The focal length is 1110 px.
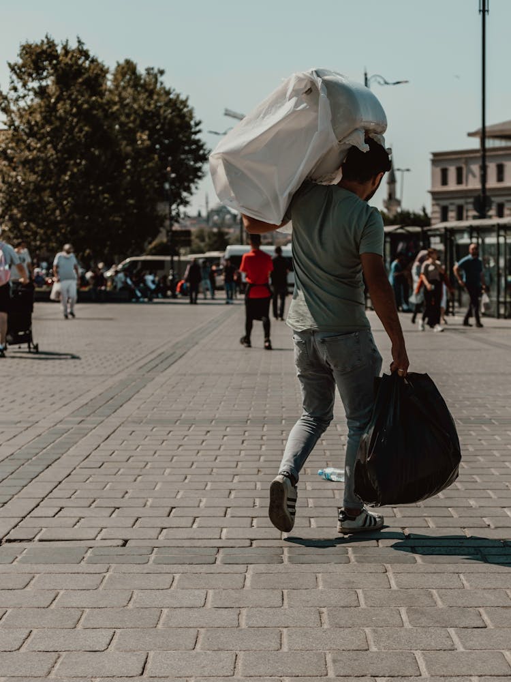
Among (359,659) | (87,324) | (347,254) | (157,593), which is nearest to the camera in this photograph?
(359,659)

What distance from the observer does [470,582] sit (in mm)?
4207

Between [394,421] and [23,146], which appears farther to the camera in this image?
[23,146]

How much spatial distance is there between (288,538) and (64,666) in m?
1.73

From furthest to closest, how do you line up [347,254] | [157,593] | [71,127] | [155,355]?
[71,127], [155,355], [347,254], [157,593]

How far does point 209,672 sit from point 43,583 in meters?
1.14

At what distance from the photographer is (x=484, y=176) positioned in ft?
102

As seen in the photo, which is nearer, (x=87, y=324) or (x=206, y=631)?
(x=206, y=631)

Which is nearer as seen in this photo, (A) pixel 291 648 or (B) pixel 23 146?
(A) pixel 291 648

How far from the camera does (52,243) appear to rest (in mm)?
45875

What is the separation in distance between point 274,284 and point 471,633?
73.7ft

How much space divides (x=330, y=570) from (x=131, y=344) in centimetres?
1385

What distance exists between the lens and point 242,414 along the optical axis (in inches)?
357

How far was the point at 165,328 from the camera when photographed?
910 inches

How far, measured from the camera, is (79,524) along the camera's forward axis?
5.19 meters

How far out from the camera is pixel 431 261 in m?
20.5

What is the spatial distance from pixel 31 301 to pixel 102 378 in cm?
385

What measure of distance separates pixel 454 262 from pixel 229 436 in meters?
21.5

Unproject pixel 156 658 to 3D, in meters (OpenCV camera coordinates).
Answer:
(-0.30, 0.97, 3.40)

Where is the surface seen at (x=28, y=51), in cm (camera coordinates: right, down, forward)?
(-946, -1204, 4609)

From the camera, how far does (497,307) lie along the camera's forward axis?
84.7ft

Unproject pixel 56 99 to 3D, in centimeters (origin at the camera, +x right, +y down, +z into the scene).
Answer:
(-820, -991, 4556)

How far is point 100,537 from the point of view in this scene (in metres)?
4.94
